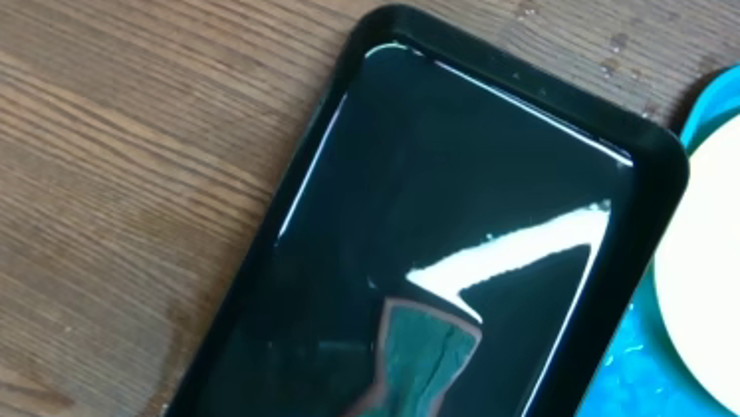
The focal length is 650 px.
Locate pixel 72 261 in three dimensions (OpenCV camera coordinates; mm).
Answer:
(-171, 30, 354)

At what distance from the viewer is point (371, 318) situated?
1.184 ft

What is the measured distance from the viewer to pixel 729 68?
38.3 cm

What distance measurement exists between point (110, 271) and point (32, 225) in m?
0.053

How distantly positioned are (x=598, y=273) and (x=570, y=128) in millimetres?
82

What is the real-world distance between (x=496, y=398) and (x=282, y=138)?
18.9cm

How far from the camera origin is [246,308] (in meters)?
0.356

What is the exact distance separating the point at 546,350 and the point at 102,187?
267 millimetres

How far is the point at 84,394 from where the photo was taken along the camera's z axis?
0.349m

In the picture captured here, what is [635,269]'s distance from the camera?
13.76 inches

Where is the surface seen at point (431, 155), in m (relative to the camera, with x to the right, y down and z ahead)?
(0.033, -0.029, 0.368)

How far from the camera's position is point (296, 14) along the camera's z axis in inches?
14.65

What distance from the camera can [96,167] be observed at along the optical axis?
1.176 feet

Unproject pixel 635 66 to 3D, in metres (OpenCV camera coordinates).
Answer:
(0.149, -0.080, 0.383)

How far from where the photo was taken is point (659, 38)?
0.385 m

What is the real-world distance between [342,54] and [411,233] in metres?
0.105

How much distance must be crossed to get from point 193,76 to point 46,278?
0.472 ft

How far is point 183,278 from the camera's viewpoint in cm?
35.8
